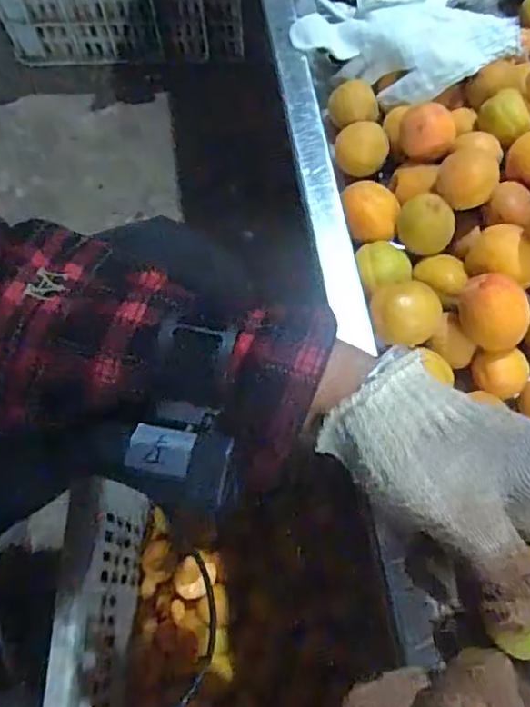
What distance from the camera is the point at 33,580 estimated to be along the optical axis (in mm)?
774

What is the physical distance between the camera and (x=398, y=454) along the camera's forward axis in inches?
9.46

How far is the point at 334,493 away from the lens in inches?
27.66

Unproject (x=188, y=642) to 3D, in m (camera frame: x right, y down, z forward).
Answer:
(-0.075, 0.300, 0.668)

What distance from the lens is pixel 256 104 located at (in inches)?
42.72

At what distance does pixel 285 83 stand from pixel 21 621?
2.229 feet

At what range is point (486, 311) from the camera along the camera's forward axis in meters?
0.37

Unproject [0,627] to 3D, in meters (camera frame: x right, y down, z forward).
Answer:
(-0.305, 0.316, 0.760)

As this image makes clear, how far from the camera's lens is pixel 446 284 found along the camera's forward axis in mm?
403

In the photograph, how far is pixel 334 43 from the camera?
48.1 cm

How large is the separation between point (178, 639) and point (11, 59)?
1.04 m

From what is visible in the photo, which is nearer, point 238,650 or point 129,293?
point 129,293

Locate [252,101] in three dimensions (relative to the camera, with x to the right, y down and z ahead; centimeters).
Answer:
(-1.7, -47.1, 108.6)

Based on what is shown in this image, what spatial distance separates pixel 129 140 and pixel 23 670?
775 millimetres

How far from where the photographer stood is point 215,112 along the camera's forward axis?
1.10 m

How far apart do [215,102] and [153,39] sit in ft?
0.49

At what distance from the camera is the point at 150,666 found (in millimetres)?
663

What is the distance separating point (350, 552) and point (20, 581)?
400mm

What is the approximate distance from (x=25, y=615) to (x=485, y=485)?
0.70 metres
